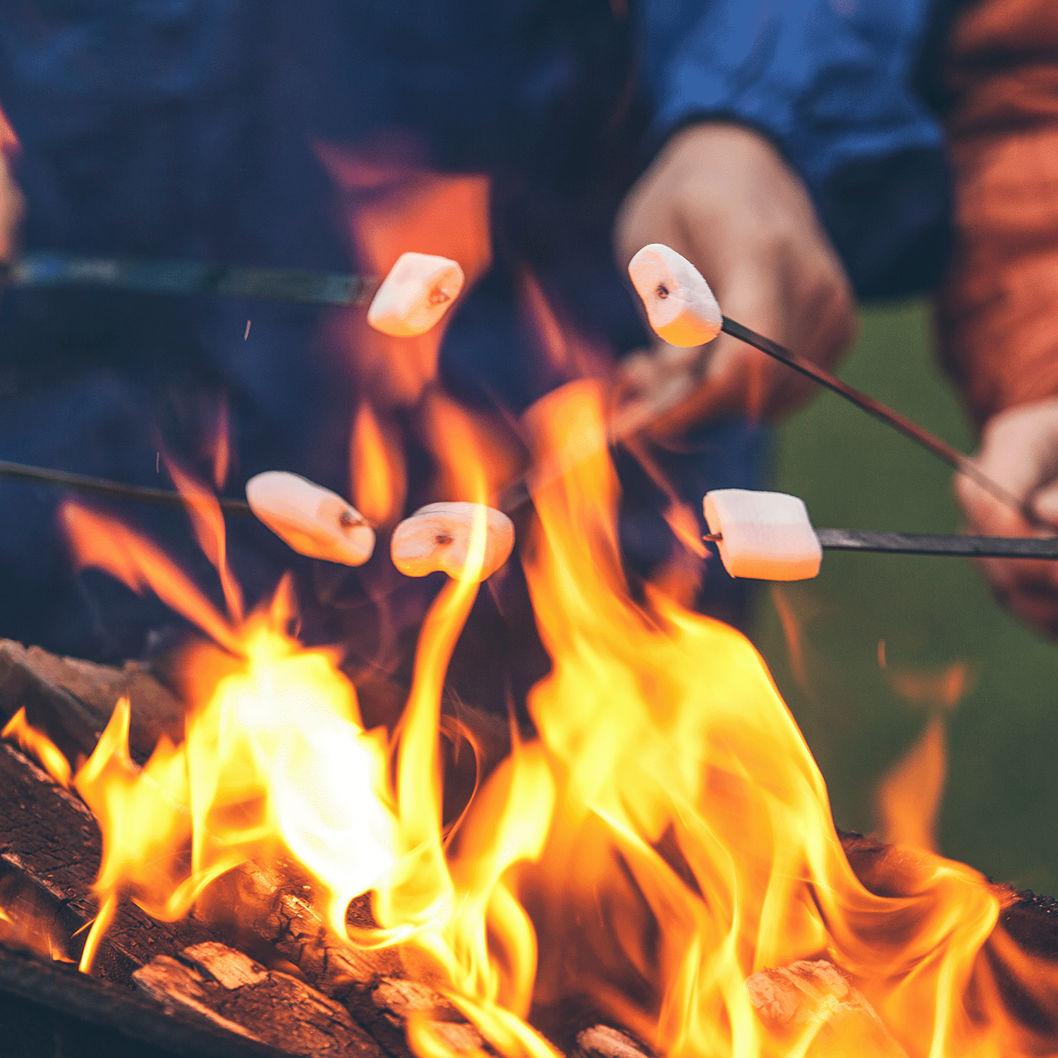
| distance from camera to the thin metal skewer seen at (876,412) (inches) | 14.5 |
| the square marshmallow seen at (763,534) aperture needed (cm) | 3.2 |
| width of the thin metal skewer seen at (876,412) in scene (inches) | 0.2 |
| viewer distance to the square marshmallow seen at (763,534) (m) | 0.325 |
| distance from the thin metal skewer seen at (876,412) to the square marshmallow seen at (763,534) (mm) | 66 |
